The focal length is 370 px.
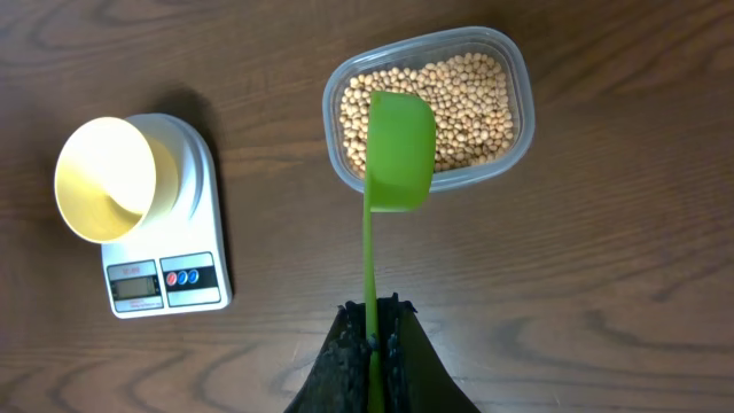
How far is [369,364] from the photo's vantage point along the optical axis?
71 millimetres

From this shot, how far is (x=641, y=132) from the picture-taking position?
31.4 centimetres

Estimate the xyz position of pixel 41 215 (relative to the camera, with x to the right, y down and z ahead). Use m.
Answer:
(-0.417, 0.014, 0.477)

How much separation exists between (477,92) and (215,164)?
0.939ft

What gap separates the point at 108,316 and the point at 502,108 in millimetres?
492

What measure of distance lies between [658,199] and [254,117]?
1.283ft

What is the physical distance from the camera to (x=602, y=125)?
0.322 meters

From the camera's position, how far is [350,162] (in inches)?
12.14

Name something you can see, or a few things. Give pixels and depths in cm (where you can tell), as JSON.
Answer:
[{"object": "green scoop", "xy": [399, 149]}, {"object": "scale", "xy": [172, 281], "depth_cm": 40.2}, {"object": "tub", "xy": [518, 79], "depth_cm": 27.1}, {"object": "empty yellow bowl", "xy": [103, 178], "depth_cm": 38.8}]

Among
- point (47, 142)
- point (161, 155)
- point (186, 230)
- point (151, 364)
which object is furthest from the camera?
point (47, 142)

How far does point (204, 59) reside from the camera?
426 millimetres

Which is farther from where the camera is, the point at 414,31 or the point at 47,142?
the point at 47,142

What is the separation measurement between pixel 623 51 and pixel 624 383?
28.4 cm

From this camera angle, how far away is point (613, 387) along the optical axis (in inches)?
12.26

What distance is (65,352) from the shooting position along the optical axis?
45.8 centimetres

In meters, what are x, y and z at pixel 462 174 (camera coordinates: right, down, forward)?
(0.075, -0.022, 0.282)

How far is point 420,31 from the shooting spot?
0.366m

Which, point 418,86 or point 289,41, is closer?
point 418,86
